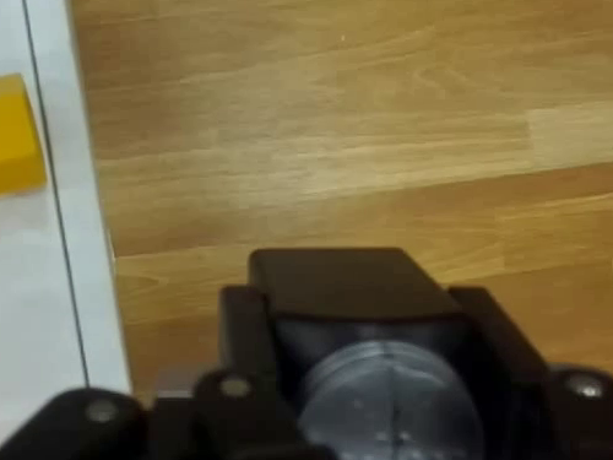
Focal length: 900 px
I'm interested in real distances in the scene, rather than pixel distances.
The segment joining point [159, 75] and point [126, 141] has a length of 1 in.
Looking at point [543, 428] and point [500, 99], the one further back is point [500, 99].
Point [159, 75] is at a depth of 14 in.
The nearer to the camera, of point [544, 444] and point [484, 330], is point [544, 444].
